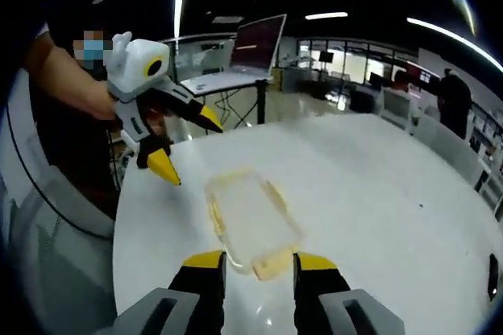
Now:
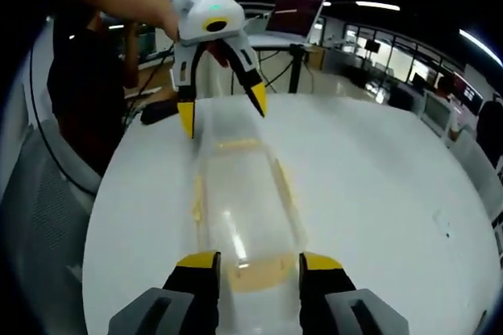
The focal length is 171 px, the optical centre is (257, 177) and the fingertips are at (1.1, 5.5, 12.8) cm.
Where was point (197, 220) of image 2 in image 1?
[220, 235]
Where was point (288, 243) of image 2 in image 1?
[292, 239]
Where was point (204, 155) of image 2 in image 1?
[206, 187]
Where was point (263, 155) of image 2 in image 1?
[254, 179]
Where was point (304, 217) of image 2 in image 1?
[299, 218]
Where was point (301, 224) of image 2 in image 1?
[297, 223]
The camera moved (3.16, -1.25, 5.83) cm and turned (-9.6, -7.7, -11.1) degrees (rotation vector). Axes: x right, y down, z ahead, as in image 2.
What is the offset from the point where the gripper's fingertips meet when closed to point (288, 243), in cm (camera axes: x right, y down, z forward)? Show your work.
Same point in image 1: (292, 239)
Lens distortion: small
Without the rotation = (292, 239) rotated by (9.6, 7.7, 11.1) degrees = (304, 217)
Disparity in y = 217 − 243 = -26 px
Pixels from centre = 217 − 177 = 40 px
Depth = (focal length × move down − pixels from centre × move ahead) / disparity = (171 × (-1.25) − 40 × 5.83) / (-26) = (-213.75 − 233.2) / (-26) = -446.95 / (-26) = 17.2 cm
Right of the camera ≈ 3.4 cm
Down from the camera ≈ 7.1 cm
From the fingertips = (right, down, depth) − fingertips = (3.4, 7.1, 17.2) − (1.1, 5.5, 12.8) = (2.3, 1.6, 4.4) cm
Between the fingers? no
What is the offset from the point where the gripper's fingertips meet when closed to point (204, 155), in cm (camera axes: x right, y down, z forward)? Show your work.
Same point in image 1: (206, 187)
Lens distortion: small
Without the rotation = (206, 187) rotated by (9.6, 7.7, 11.1) degrees = (232, 151)
Disparity in x = 232 − 204 = 28 px
Pixels from centre = 232 − 257 = -25 px
Depth = (focal length × move right − pixels from centre × move ahead) / disparity = (171 × 3.16 − (-25) × 5.83) / 28 = (540.36 − (-145.75)) / 28 = 686.11 / 28 = 24.5 cm
Right of the camera ≈ -7.9 cm
Down from the camera ≈ -3.4 cm
From the fingertips = (right, down, depth) − fingertips = (-7.9, -3.4, 24.5) − (1.1, 5.5, 12.8) = (-9.0, -8.9, 11.7) cm
Between the fingers? no
